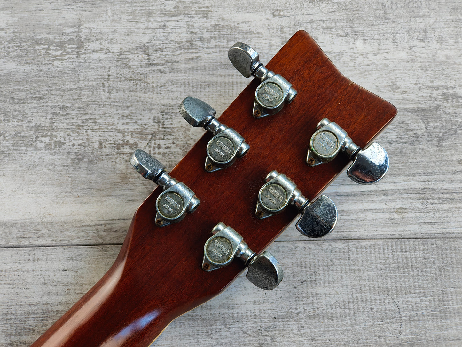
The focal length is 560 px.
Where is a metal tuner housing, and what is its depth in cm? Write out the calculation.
Position in the image: (341, 142)
Endpoints: (312, 136), (386, 171)
Size in pixels = sqrt((386 - 312)^2 + (171 - 136)^2) = 82 px
True size: about 4.8 cm
Depth = focal length * true size / size in pixels = 560 * 4.8 / 82 = 32.8 cm
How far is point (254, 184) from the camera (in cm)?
34.4
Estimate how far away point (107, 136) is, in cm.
42.4
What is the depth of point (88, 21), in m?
0.44
